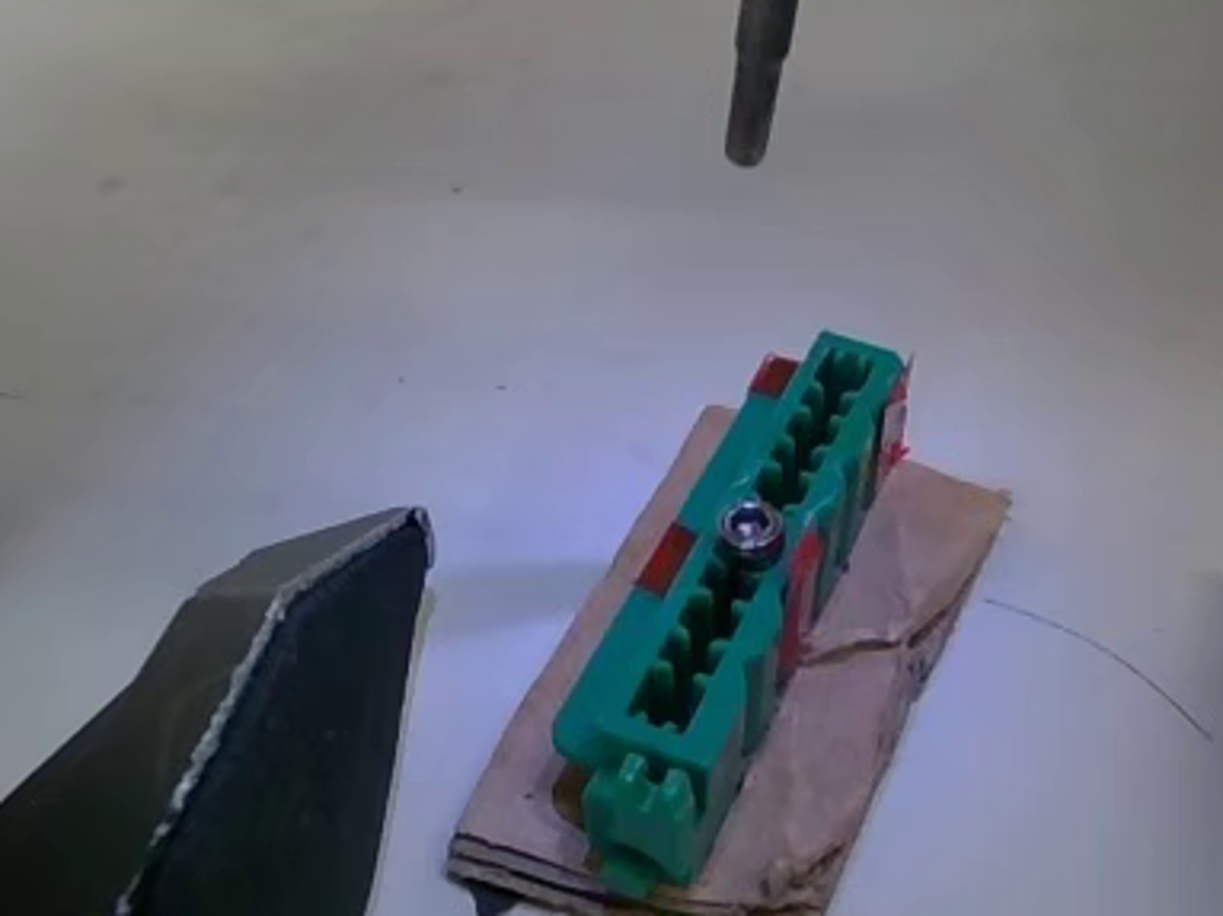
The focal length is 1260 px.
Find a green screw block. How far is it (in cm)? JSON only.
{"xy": [675, 697], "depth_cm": 9.0}
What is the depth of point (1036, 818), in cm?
9.8
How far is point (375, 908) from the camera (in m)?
0.092
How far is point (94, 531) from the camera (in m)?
0.114
